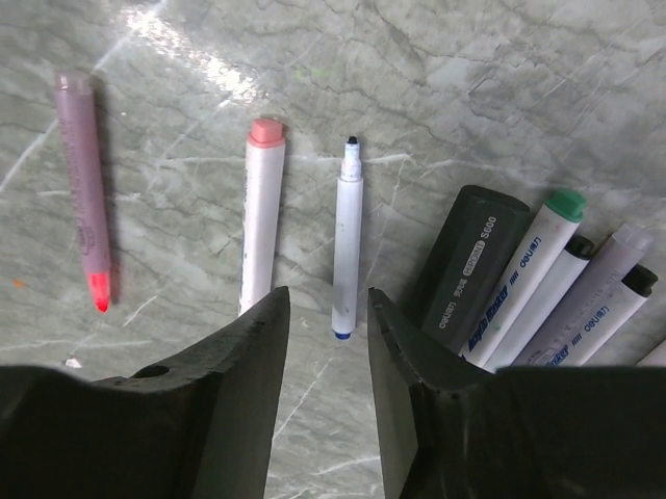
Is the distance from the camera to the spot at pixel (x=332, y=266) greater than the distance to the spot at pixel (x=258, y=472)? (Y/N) Y
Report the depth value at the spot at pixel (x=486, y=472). About 39 millimeters.
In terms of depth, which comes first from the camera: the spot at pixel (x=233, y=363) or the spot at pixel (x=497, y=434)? Should be the spot at pixel (x=497, y=434).
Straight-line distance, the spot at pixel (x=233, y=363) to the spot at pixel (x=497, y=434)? I'd say 59 millimeters.
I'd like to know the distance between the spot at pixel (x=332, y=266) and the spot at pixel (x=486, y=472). The distance is about 129 millimeters.
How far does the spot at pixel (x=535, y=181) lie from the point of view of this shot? 138 millimeters, roughly.
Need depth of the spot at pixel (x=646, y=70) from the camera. About 118 millimeters from the camera.
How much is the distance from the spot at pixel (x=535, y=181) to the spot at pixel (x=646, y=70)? approx 42 millimeters
